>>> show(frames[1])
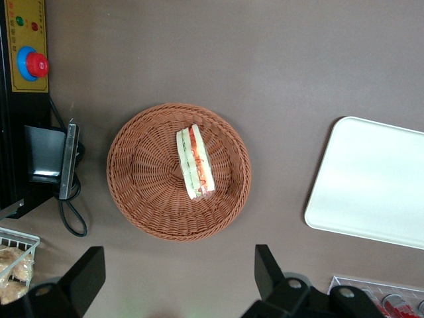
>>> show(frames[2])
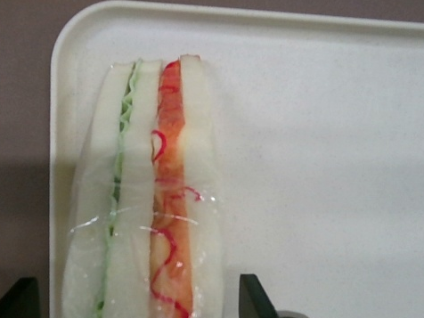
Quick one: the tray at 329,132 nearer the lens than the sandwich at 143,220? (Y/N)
N
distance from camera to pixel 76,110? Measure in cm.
18.8
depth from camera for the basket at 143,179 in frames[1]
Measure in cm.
57.0
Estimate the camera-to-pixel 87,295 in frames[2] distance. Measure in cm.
11.1
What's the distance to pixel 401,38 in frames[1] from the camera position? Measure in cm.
50.1
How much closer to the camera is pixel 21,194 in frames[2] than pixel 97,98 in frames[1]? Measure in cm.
34.9
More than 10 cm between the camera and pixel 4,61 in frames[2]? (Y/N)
Y
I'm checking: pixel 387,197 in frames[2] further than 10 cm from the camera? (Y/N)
Y
